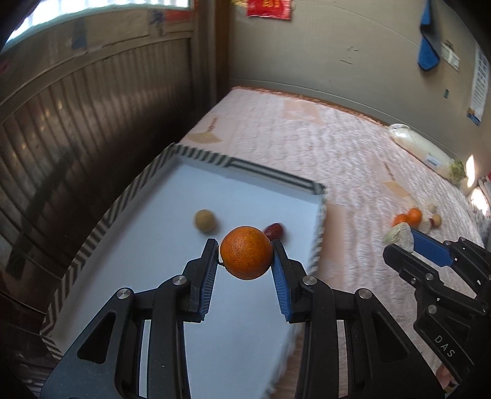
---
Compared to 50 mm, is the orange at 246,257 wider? no
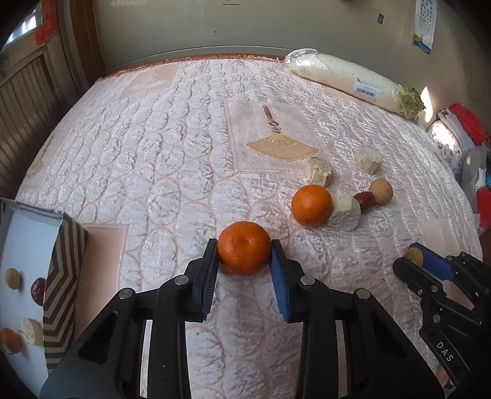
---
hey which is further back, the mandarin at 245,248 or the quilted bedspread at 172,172 The quilted bedspread, it's more distant.
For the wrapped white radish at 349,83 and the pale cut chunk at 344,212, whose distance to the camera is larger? That's the wrapped white radish.
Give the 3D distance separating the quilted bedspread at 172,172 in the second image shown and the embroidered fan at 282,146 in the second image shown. Just about 115 mm.
